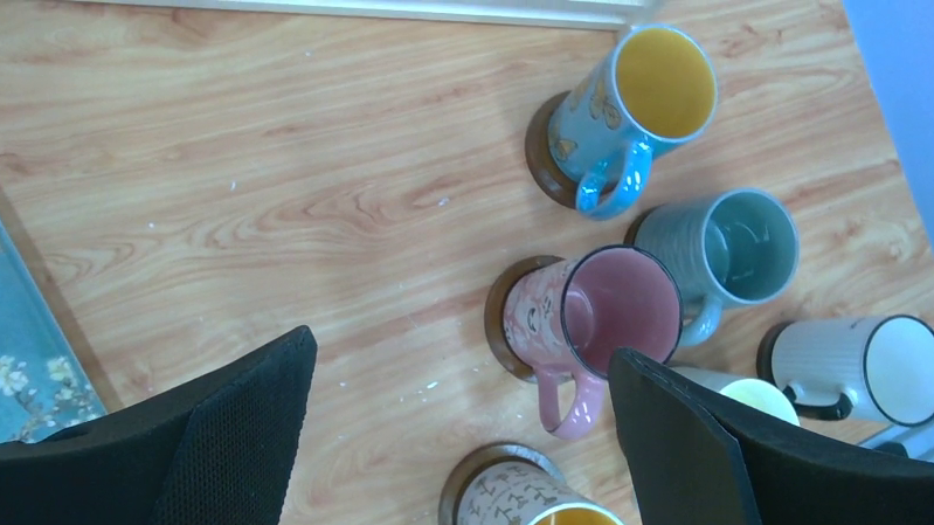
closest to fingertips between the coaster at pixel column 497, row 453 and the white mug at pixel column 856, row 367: the coaster
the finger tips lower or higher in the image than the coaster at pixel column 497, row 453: higher
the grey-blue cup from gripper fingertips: 37.9 cm
